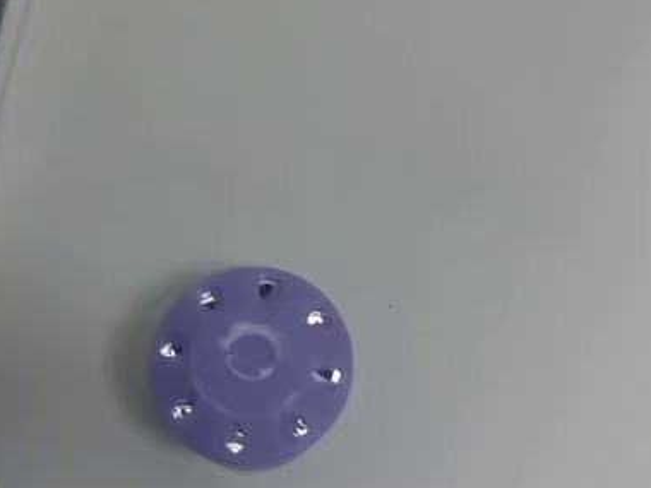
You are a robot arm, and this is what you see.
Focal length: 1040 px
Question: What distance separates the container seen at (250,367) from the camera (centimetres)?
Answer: The container seen at (250,367) sits about 38.3 cm away.

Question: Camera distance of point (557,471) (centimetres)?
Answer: That's 43.3 cm.

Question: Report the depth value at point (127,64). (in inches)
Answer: I'd say 19.2 in.

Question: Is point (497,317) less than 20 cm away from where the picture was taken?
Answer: No

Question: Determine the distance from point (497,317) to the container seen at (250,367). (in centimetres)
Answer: Straight line: 12.6 cm.

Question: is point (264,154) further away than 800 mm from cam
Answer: No

